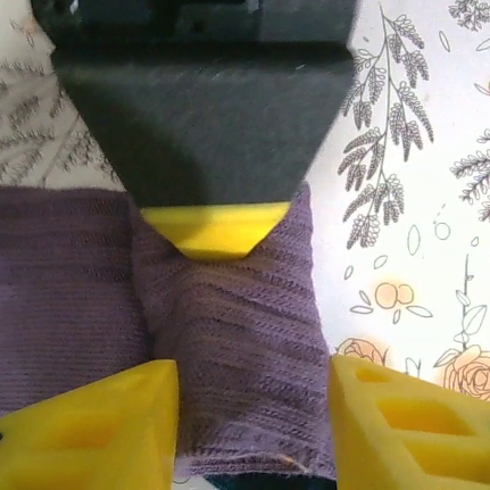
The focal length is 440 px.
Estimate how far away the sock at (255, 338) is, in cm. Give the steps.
Physical span: about 4.6 cm
Opposite edges: (154, 351), (321, 331)
Apparent span = sqrt((321 - 154)^2 + (351 - 331)^2) = 168 px
Distance from the camera = focal length * physical span / apparent span = 440 * 4.6 / 168 = 12.0 cm
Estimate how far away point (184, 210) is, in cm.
10.2
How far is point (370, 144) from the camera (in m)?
0.172
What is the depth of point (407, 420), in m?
0.072
